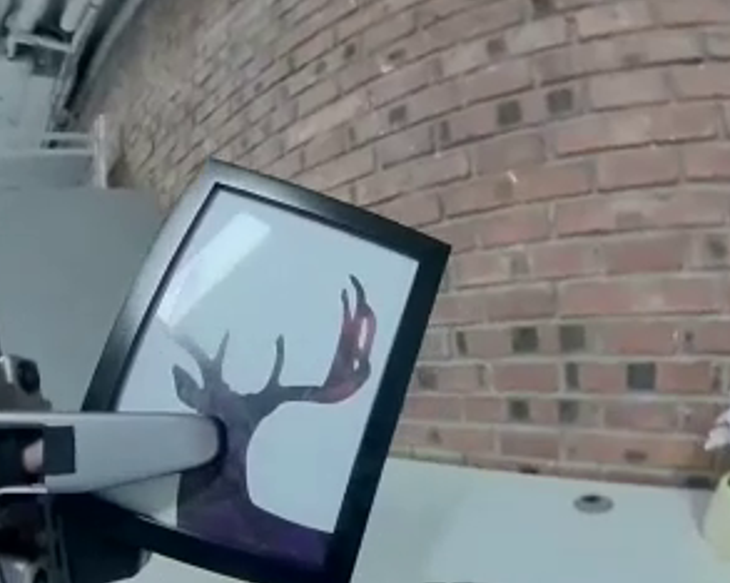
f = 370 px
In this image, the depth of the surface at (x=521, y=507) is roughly 0.44 metres.
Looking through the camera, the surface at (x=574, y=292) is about 0.50 metres away.
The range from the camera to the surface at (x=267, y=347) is 0.18 metres.
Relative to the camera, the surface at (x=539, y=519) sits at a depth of 0.40 metres.
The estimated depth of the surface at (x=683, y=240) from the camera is 0.40 metres.
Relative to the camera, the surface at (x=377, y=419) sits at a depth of 0.17 metres.
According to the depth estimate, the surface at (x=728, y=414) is 0.29 metres from the camera.
